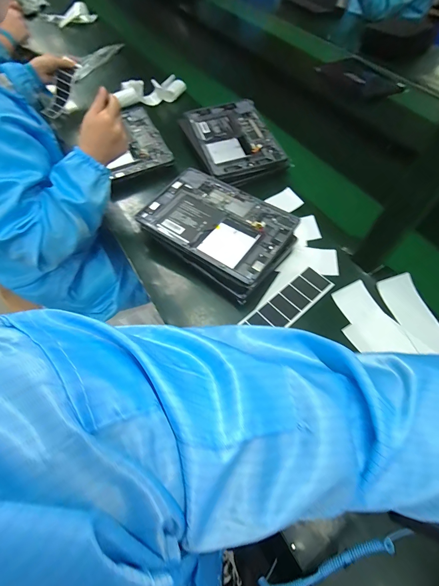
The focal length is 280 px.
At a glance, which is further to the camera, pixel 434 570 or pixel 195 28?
pixel 195 28

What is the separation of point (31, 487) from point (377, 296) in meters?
0.508

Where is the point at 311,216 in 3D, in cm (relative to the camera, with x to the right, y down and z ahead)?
(18.6, -15.3, 57.0)

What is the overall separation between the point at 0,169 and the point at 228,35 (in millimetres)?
1801

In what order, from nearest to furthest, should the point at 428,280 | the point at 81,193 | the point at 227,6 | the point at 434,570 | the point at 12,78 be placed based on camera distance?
the point at 434,570, the point at 81,193, the point at 428,280, the point at 12,78, the point at 227,6

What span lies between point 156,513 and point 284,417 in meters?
0.074

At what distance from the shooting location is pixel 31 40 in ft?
3.466

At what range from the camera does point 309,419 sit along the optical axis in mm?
150

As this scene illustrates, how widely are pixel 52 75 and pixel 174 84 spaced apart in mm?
342

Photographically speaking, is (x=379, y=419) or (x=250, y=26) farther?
(x=250, y=26)

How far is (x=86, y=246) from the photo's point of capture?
75.1 centimetres

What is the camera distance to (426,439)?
0.548ft

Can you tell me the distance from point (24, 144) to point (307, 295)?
0.540 metres

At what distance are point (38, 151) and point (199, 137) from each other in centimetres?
33.7

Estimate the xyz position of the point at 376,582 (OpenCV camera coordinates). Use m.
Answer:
(0.212, 0.391, 0.383)

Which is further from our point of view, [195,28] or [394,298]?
[195,28]

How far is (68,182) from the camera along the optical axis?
49.2cm

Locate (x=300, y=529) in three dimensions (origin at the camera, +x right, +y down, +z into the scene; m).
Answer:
(0.096, 0.281, 0.336)

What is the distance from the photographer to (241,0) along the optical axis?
4.888ft

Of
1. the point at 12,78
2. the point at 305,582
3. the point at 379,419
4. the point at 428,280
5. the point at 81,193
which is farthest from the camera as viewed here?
the point at 12,78

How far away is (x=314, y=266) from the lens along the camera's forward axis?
518 millimetres

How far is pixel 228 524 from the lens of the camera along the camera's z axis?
131mm

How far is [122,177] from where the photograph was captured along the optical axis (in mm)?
628
